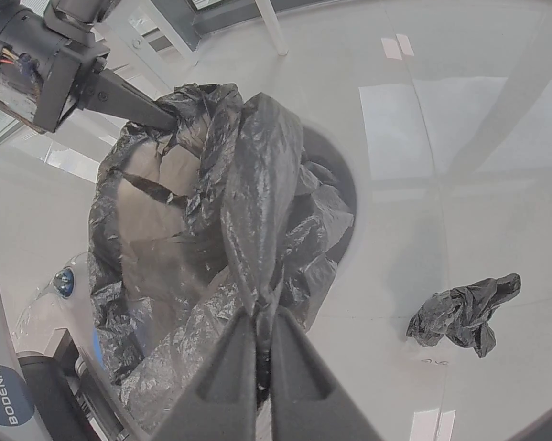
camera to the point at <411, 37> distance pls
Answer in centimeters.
47.6 centimeters
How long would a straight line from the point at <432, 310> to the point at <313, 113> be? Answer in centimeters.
44.2 centimeters
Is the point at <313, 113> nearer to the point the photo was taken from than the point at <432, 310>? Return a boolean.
False
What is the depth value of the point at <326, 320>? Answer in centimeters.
44.5 centimeters
